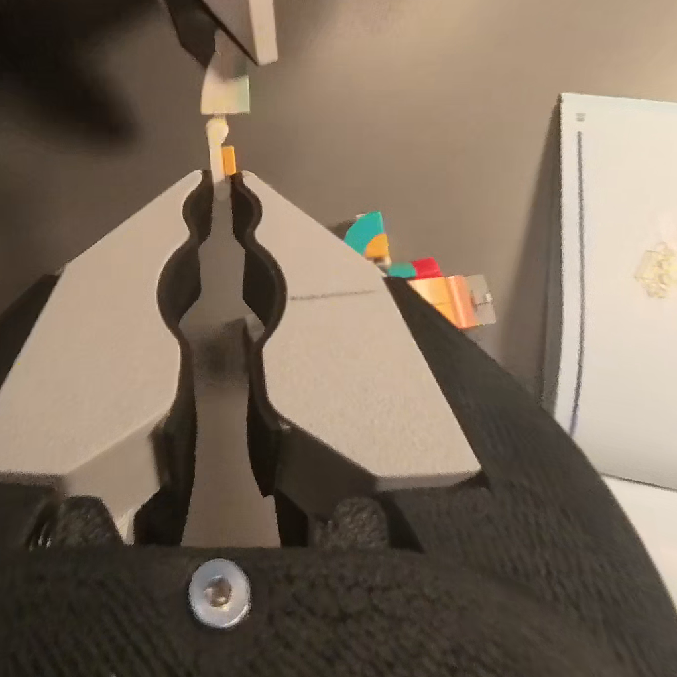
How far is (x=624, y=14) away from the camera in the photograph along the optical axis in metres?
0.203

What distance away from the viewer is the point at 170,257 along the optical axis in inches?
3.73

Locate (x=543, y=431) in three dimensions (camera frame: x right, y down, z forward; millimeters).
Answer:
(25, 10, 80)

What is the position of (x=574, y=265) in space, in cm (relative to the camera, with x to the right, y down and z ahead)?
(7.2, -2.6, 19.0)

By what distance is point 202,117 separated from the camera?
0.627ft

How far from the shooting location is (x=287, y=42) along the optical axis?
194 mm

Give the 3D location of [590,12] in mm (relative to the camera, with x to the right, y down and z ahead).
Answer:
(92, -123, 202)

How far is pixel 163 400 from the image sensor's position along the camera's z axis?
73mm

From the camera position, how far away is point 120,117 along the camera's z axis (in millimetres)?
188

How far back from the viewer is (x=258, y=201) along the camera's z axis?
11.2 cm

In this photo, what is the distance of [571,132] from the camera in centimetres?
19.8

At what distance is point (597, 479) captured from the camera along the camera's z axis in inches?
3.03
